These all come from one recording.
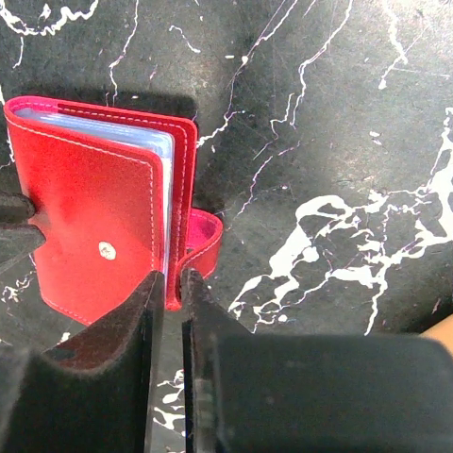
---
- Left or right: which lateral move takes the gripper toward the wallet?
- left
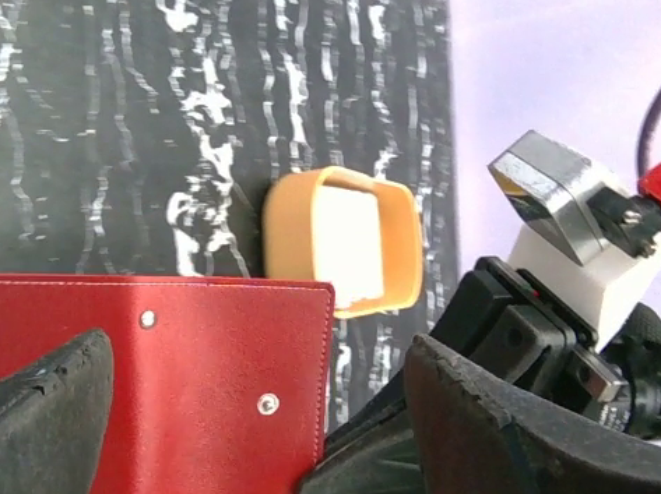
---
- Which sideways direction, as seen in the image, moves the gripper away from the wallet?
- right
